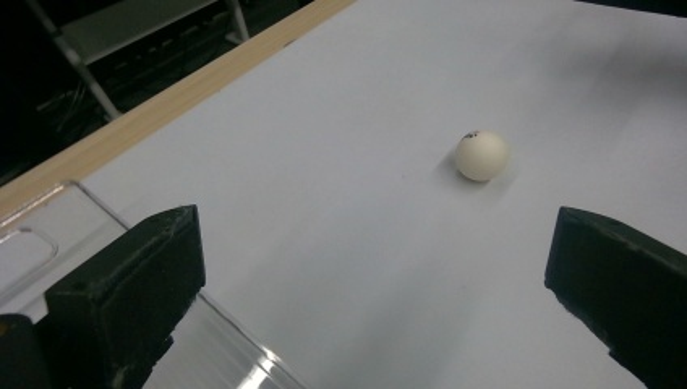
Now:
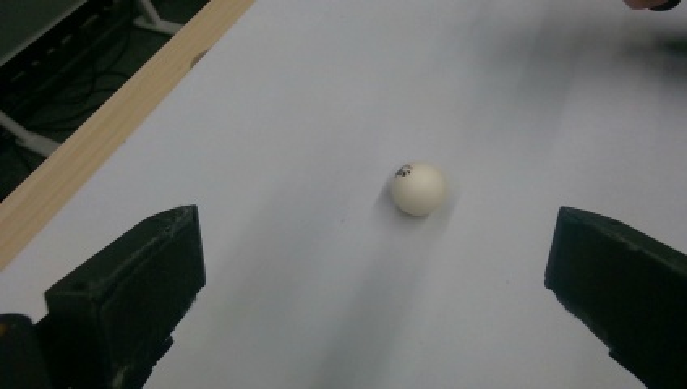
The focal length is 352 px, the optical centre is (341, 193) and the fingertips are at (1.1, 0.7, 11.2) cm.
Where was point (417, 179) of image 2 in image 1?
[482, 143]
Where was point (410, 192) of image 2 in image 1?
[475, 152]
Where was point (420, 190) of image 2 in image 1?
[484, 153]
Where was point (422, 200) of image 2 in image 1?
[484, 162]
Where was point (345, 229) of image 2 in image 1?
[405, 184]
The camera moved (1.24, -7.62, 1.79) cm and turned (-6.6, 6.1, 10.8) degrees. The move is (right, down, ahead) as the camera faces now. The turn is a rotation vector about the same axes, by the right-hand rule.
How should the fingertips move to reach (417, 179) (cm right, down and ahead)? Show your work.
Match in image 1: (482, 143)
Lens distortion: small
Corrected for the turn = (482, 143) rotated by (6.6, -6.1, -10.8) degrees = (428, 81)
Shift in y = 81 - 179 = -98 px
Pixels from centre = 81 - 193 = -112 px
Depth = (focal length × move down - pixels from centre × move ahead) / shift = (352 × (-7.62) - (-112) × 1.79) / (-98) = (-2682.24 - (-200.48)) / (-98) = -2481.76 / (-98) = 25.3 cm
Right of the camera = (x - centre x) × depth / focal length = (417 - 341) × 25.3 / 352 = 5.5 cm
Down from the camera = (y - centre y) × depth / focal length = (179 - 193) × 25.3 / 352 = -1.0 cm
From the fingertips = (right, down, depth) - fingertips = (5.5, -1.0, 25.3) - (1.1, 0.7, 11.2) = (4.4, -1.7, 14.1) cm
Between the fingers? no
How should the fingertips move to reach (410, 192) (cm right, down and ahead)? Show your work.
Match in image 1: (475, 152)
Lens distortion: small
Corrected for the turn = (475, 152) rotated by (6.6, -6.1, -10.8) degrees = (423, 91)
Shift in y = 91 - 192 = -101 px
Pixels from centre = 91 - 193 = -102 px
Depth = (focal length × move down - pixels from centre × move ahead) / shift = (352 × (-7.62) - (-102) × 1.79) / (-101) = (-2682.24 - (-182.58)) / (-101) = -2499.66 / (-101) = 24.7 cm
Right of the camera = (x - centre x) × depth / focal length = (410 - 341) × 24.7 / 352 = 4.8 cm
Down from the camera = (y - centre y) × depth / focal length = (192 - 193) × 24.7 / 352 = -0.1 cm
From the fingertips = (right, down, depth) - fingertips = (4.8, -0.1, 24.7) - (1.1, 0.7, 11.2) = (3.7, -0.8, 13.5) cm
Between the fingers? no
